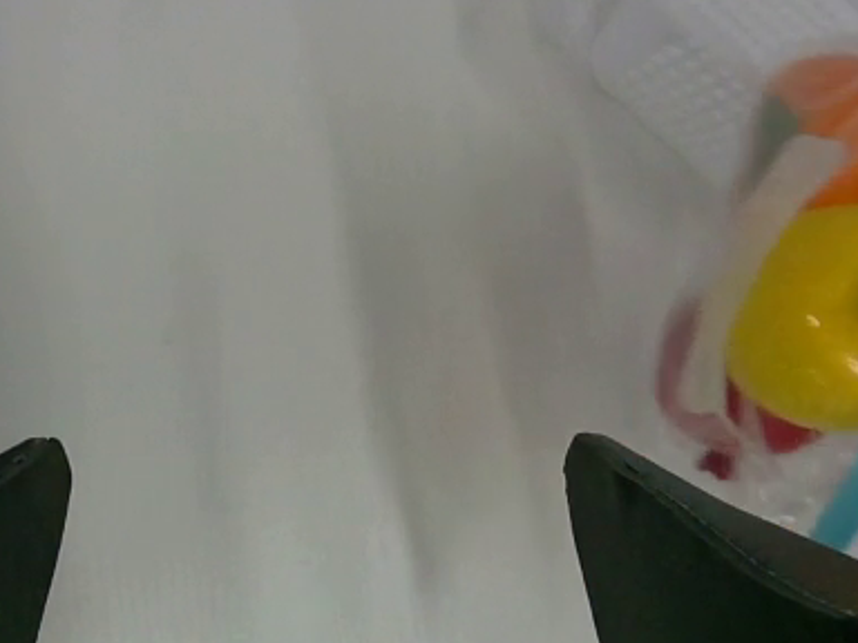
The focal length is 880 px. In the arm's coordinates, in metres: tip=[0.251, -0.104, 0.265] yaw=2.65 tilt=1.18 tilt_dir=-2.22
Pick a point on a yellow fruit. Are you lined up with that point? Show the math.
Yellow fruit: pixel (850, 291)
Where the gripper would land if lowered vertically: (120, 545)
Error right in the picture ≈ 0.192 m
Error up in the picture ≈ 0.068 m
Picture right, in the arm's axes = (cos(yaw), sin(yaw)) = (cos(2.65), sin(2.65)) = (-0.882, 0.472)
Picture up, in the arm's axes = (-sin(yaw), cos(yaw)) = (-0.472, -0.882)
Move = error right * picture right + error up * picture up = 0.192 * (-0.882, 0.472) + 0.068 * (-0.472, -0.882) = (-0.201, 0.031) m
New position = tip + move = (0.251, -0.104) + (-0.201, 0.031) = (0.050, -0.073) m
Distance to move = sqrt((-0.201)^2 + 0.031^2) = 0.203 m
Lined up (within 0.02 m)? 0.203 >= 0.02, so no
